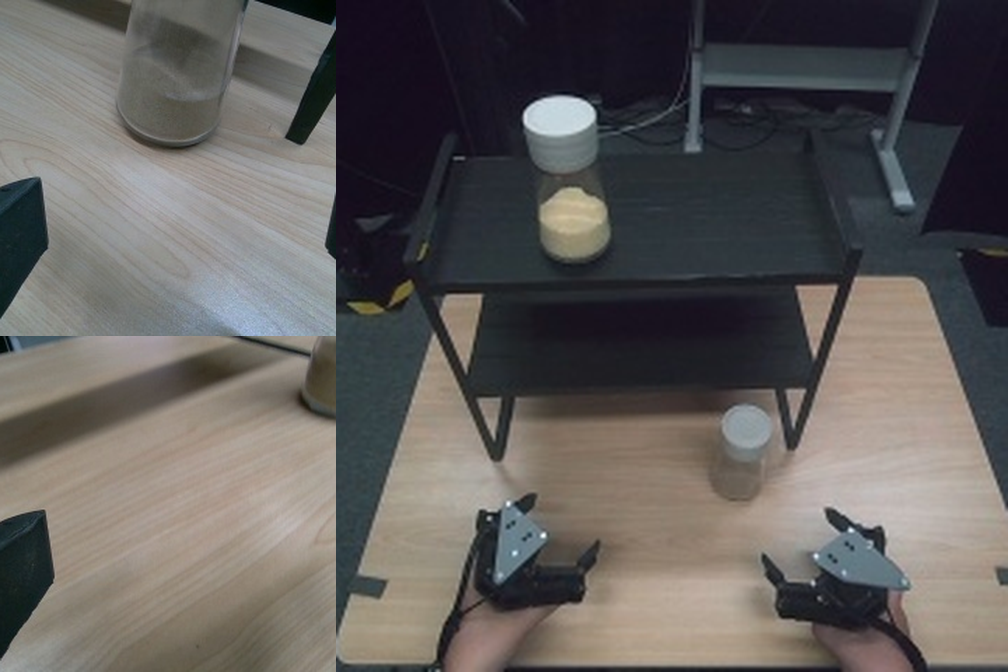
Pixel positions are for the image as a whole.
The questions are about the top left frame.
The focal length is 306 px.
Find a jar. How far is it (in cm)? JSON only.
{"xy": [181, 71], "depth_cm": 12.7}
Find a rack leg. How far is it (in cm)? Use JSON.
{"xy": [331, 71], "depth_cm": 14.4}
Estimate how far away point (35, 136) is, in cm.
14.8
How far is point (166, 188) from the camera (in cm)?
13.7
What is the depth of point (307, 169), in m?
0.159
